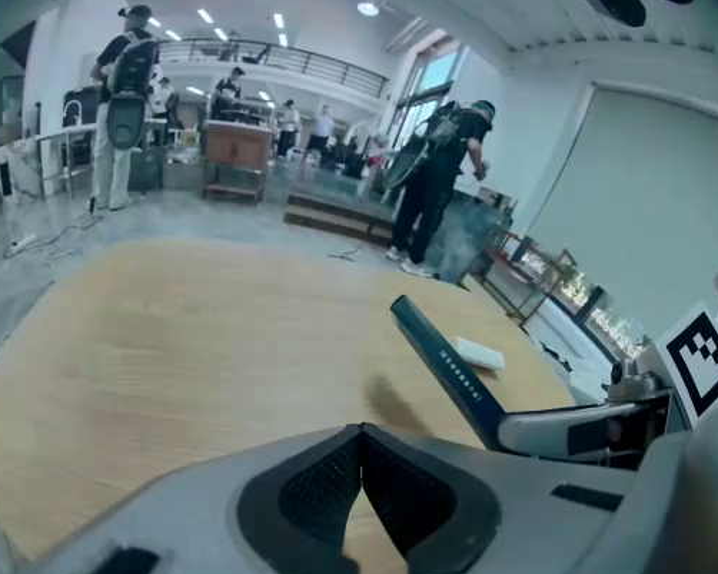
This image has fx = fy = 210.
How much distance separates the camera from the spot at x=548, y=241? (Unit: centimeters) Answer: I'd say 161.3 cm.
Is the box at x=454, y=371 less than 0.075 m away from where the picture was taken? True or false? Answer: False
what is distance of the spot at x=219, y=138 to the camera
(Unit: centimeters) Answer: 158.4 cm, roughly.
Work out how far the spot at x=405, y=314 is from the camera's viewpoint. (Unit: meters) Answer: Around 0.186 m.
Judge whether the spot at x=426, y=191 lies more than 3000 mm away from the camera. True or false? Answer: False
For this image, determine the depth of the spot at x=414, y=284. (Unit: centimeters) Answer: Its depth is about 48.9 cm.
